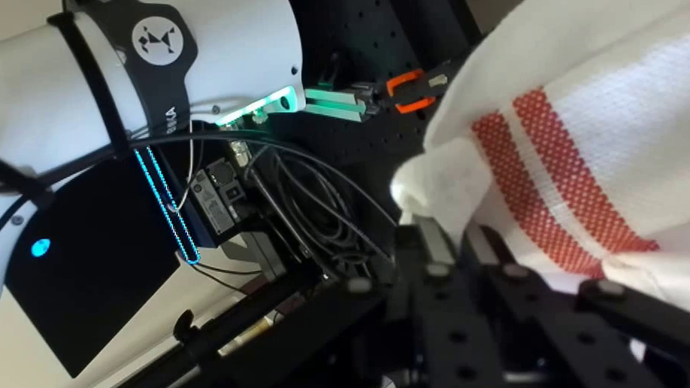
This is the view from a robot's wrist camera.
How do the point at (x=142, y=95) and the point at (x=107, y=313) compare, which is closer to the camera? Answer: the point at (x=142, y=95)
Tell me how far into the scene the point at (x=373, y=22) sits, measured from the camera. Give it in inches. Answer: 16.8 in
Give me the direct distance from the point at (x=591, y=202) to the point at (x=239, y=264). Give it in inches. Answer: 41.1 in
